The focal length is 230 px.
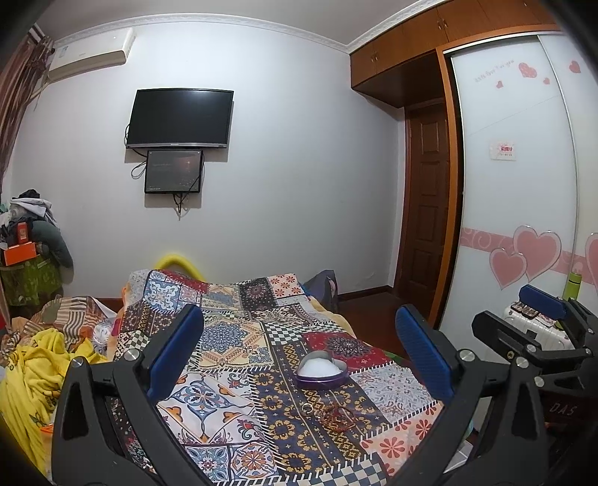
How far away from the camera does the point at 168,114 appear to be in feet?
3.829

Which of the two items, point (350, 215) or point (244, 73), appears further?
point (350, 215)

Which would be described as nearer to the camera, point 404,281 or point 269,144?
point 269,144

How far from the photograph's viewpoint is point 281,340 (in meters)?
0.542

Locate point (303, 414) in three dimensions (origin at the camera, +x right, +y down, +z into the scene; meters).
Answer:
(0.005, 0.290, 0.307)

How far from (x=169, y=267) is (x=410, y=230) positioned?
2.130m

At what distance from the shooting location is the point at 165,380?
0.068m

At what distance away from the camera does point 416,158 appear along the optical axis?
1944mm

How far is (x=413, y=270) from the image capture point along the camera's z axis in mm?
2054

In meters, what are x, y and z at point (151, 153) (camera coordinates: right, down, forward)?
(-0.958, -0.566, 1.182)

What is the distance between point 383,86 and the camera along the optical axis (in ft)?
5.281

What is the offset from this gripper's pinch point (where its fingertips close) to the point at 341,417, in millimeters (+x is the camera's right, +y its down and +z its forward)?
(69, 257, 164)

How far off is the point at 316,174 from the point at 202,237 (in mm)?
998

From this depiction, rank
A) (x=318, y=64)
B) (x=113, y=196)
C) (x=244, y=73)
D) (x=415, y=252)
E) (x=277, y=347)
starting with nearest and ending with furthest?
1. (x=277, y=347)
2. (x=113, y=196)
3. (x=244, y=73)
4. (x=318, y=64)
5. (x=415, y=252)

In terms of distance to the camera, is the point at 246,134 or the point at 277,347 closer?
the point at 277,347

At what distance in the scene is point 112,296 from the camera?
1.249 metres

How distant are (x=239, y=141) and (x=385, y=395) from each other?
162.6 cm

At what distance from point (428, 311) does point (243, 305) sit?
5.502 ft

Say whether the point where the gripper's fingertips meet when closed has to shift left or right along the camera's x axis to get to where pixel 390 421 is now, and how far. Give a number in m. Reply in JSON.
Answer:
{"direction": "right", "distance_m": 0.146}

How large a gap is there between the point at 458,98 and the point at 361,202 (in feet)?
4.136

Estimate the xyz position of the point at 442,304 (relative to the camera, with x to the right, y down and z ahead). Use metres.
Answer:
(0.839, 0.369, 1.130)

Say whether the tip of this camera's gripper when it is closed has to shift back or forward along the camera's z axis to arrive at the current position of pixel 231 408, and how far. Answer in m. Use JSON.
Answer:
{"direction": "forward", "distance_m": 0.164}

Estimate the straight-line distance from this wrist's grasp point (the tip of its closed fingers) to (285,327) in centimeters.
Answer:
52.0

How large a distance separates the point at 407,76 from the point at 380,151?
0.823m

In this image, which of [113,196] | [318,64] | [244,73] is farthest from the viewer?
[318,64]

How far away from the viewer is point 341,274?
81.16 inches

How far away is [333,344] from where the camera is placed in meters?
0.517
